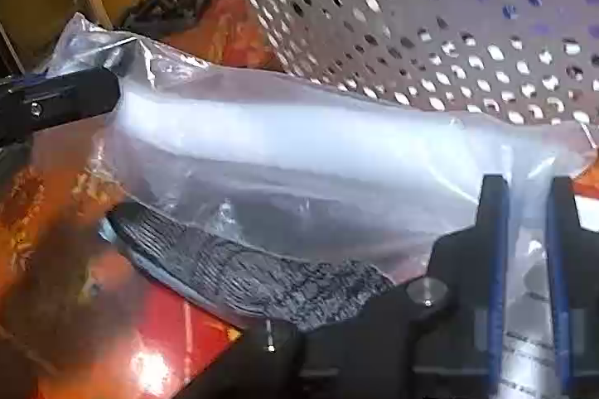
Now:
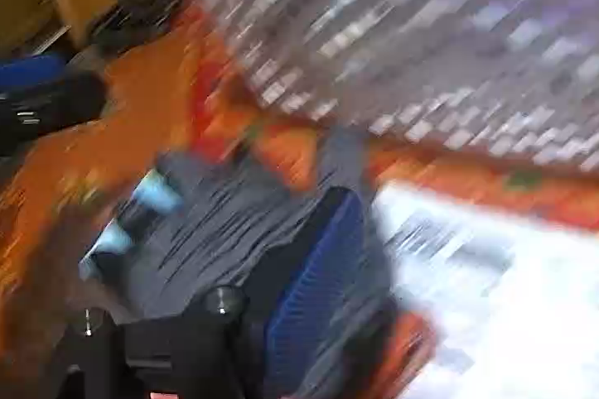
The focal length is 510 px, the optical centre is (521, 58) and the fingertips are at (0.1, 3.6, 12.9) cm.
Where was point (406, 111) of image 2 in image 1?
[430, 80]
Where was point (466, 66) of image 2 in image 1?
[484, 34]
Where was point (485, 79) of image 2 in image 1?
[502, 46]
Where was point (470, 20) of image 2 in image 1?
out of view
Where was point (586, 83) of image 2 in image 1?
[595, 48]
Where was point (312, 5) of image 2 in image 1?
out of view
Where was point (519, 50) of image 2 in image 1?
[531, 17]
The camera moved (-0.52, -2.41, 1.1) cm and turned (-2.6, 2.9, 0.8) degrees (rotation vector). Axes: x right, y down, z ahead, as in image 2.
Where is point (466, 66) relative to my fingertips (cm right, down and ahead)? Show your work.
In image 1: (484, 34)
Lens distortion: small
With the camera's turn undone = (484, 34) rotated by (2.6, -2.9, -0.8) degrees = (457, 11)
Parallax in y = 11 - 66 = -55 px
Pixels from centre = 11 - 58 = -47 px
Depth = (focal length * move down - pixels from centre * move ahead) / parallax = (510 * (-2.41) - (-47) * 1.1) / (-55) = (-1229.1 - (-51.7)) / (-55) = -1177.4 / (-55) = 21.4 cm
Right of the camera = (x - centre x) * depth / focal length = (466 - 521) * 21.4 / 510 = -2.3 cm
Down from the camera = (y - centre y) * depth / focal length = (66 - 58) * 21.4 / 510 = 0.3 cm
From the fingertips = (right, down, depth) - fingertips = (-2.3, 0.3, 21.4) - (0.1, 3.6, 12.9) = (-2.4, -3.3, 8.5) cm
Between the fingers? no
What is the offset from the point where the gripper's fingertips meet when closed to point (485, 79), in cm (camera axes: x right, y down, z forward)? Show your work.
In image 1: (502, 46)
Lens distortion: small
With the camera's turn undone = (502, 46) rotated by (2.6, -2.9, -0.8) degrees = (476, 23)
Parallax in y = 23 - 79 = -56 px
Pixels from centre = 23 - 58 = -35 px
Depth = (focal length * move down - pixels from centre * move ahead) / parallax = (510 * (-2.41) - (-35) * 1.1) / (-56) = (-1229.1 - (-38.5)) / (-56) = -1190.6 / (-56) = 21.3 cm
Right of the camera = (x - centre x) * depth / focal length = (485 - 521) * 21.3 / 510 = -1.5 cm
Down from the camera = (y - centre y) * depth / focal length = (79 - 58) * 21.3 / 510 = 0.9 cm
From the fingertips = (right, down, depth) - fingertips = (-1.5, 0.9, 21.3) - (0.1, 3.6, 12.9) = (-1.6, -2.7, 8.4) cm
Between the fingers? no
